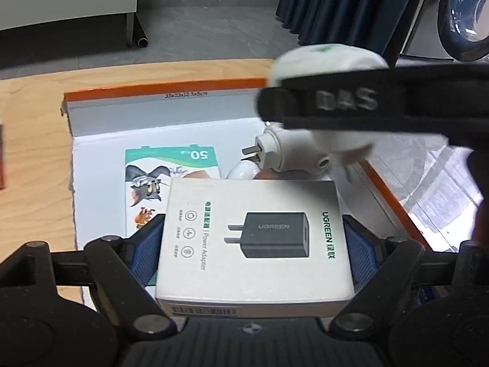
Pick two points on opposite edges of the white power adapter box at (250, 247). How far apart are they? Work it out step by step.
Real span ≈ 7.2 cm
Endpoints: (160, 246), (347, 250)
Span in the image = √((347 − 160)² + (250 − 246)²) = 187 px
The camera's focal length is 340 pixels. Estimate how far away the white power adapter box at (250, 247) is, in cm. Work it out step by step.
Depth = focal length × real span / span in the image = 340 × 7.2 / 187 = 13.1 cm
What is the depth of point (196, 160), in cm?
25.7
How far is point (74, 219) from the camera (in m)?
0.23
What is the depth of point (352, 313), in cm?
6.3
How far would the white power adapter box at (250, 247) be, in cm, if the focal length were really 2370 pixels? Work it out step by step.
Depth = focal length × real span / span in the image = 2370 × 7.2 / 187 = 91.3 cm
